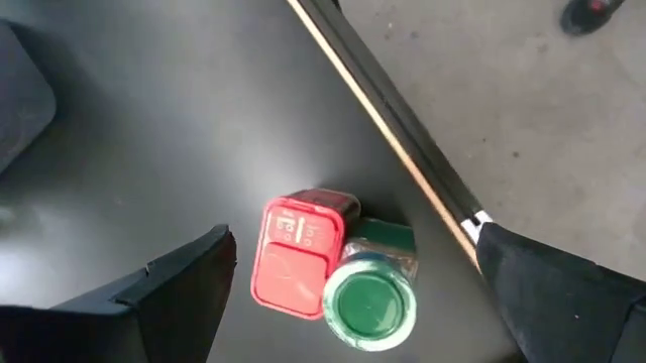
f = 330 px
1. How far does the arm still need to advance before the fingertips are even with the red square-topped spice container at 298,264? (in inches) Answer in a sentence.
The approach depth from the fingertips to the red square-topped spice container at 298,264 is about 2.4 in.
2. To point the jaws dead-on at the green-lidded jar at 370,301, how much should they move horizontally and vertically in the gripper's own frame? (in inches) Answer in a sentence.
The in-plane displacement between the gripper axis and the green-lidded jar at 370,301 amounts to 0.4 in right and 1.8 in down.
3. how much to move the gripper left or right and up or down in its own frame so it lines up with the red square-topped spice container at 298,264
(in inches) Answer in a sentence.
To center the red square-topped spice container at 298,264 on the tool axis, the gripper moves 1.0 in left and 1.9 in down.
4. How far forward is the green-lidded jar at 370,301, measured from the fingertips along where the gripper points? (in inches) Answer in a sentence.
The approach depth from the fingertips to the green-lidded jar at 370,301 is about 1.1 in.
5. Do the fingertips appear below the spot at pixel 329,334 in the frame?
No.
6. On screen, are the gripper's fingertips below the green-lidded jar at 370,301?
No.
